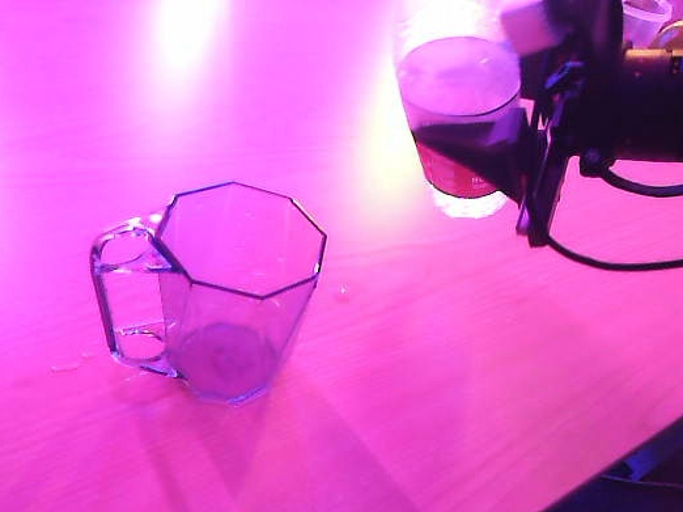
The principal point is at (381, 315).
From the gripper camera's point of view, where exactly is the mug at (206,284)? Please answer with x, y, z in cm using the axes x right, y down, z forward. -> (-7.7, -1.4, 26.1)
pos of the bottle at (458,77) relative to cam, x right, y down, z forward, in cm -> (4.4, -13.5, 33.8)
